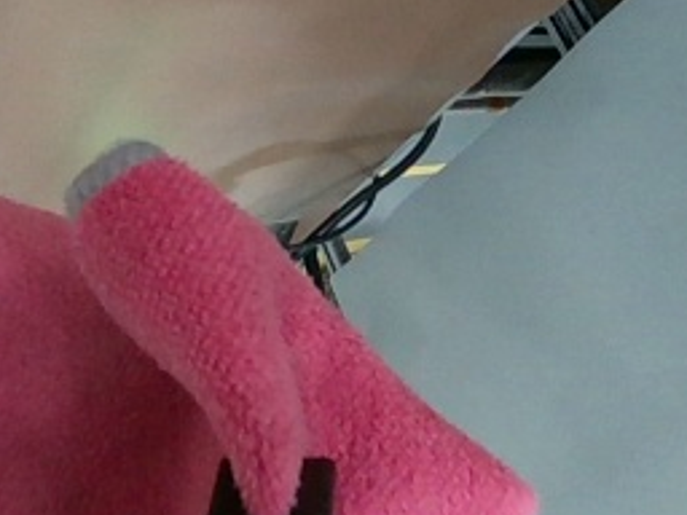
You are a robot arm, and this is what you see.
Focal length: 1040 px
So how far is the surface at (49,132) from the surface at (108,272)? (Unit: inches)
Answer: 22.1 in
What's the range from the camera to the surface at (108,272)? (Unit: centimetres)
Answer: 16.4 cm
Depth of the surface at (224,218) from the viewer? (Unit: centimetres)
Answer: 16.8 cm
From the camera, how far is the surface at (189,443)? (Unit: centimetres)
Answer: 17.9 cm
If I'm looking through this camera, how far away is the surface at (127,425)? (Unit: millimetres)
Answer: 177 mm
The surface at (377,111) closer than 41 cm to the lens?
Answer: No
